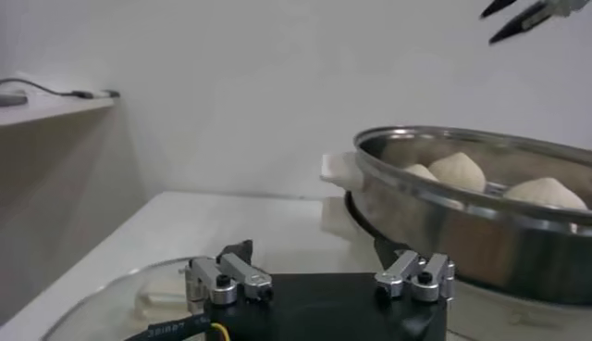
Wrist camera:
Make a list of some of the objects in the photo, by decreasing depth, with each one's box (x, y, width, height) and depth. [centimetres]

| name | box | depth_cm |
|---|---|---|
| white shelf | [0, 96, 115, 31] | 48.9 |
| white steamed bun | [428, 153, 59, 39] | 38.7 |
| white steamed bun | [404, 164, 34, 18] | 34.6 |
| white steamed bun | [503, 178, 84, 31] | 32.3 |
| metal steamer pot | [352, 126, 240, 180] | 21.0 |

